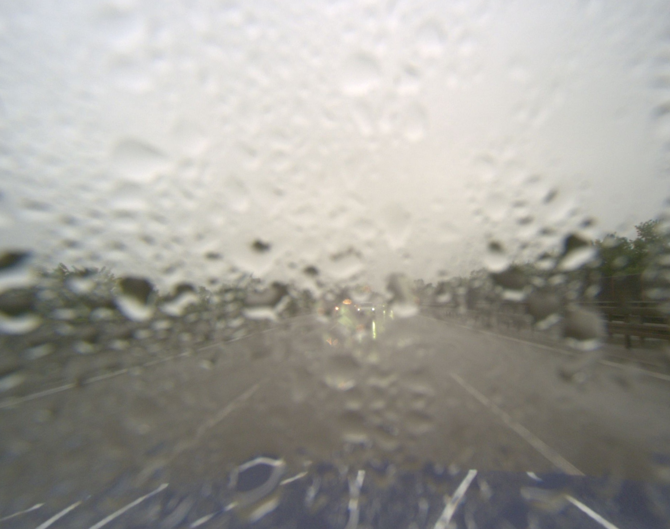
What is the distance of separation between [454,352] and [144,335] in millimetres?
13263

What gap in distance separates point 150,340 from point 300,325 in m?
10.7

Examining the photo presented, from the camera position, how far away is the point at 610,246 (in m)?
38.4

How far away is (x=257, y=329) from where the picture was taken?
887 inches

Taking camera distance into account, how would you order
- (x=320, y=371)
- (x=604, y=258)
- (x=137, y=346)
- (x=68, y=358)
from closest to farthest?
(x=320, y=371)
(x=68, y=358)
(x=137, y=346)
(x=604, y=258)

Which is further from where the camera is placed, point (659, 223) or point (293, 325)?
point (659, 223)

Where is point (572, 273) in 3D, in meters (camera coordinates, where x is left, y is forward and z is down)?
(-33.70, 43.99, 1.32)

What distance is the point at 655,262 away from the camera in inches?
1252

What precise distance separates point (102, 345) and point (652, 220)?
50.4m

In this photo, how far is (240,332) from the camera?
20.5m

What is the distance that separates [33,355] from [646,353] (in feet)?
56.9

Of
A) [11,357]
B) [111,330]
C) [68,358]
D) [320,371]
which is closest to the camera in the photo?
[320,371]

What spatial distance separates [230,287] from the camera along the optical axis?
54.1 metres

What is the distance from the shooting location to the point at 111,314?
22.3 meters

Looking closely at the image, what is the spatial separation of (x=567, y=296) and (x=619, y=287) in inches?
382

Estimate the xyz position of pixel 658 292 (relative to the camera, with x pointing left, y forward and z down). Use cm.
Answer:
(-3078, 2863, 263)

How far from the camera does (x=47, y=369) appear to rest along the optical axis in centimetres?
988

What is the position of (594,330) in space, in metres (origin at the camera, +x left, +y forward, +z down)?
(-7.84, 9.09, 1.98)

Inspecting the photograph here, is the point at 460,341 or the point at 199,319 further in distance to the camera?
the point at 199,319

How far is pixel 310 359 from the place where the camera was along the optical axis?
9.40 meters

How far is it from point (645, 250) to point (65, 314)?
51505 millimetres

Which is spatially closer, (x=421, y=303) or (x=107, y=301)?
(x=107, y=301)

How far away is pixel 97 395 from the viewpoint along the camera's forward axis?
651cm
